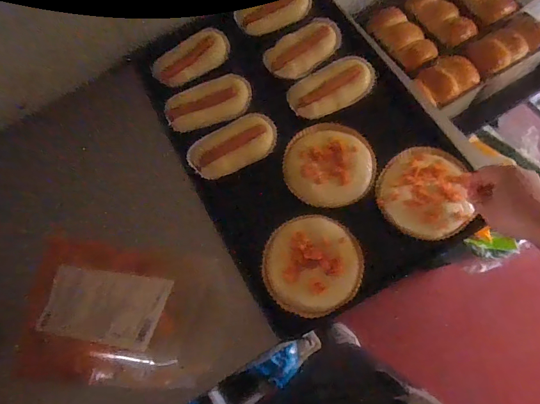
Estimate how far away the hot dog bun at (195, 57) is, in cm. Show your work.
Edges: (154, 78), (227, 38)
Real span: about 16.0 cm
Span in the image = sqrt((227 - 154)^2 + (78 - 38)^2) = 83 px
Focal length: about 370 px
Depth = focal length * real span / span in the image = 370 * 16.0 / 83 = 71.3 cm
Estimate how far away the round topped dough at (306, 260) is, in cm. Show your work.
Edges: (312, 214), (312, 318)
Real span: about 15.9 cm
Span in the image = 318 - 214 = 104 px
Depth = focal length * real span / span in the image = 370 * 15.9 / 104 = 56.6 cm
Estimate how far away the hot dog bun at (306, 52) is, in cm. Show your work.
Edges: (272, 73), (336, 24)
Real span: about 15.1 cm
Span in the image = sqrt((336 - 272)^2 + (73 - 24)^2) = 81 px
Depth = focal length * real span / span in the image = 370 * 15.1 / 81 = 69.0 cm
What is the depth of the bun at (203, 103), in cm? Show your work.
Edges: (166, 119), (251, 89)
Real span: about 16.3 cm
Span in the image = sqrt((251 - 166)^2 + (119 - 89)^2) = 90 px
Depth = focal length * real span / span in the image = 370 * 16.3 / 90 = 67.0 cm
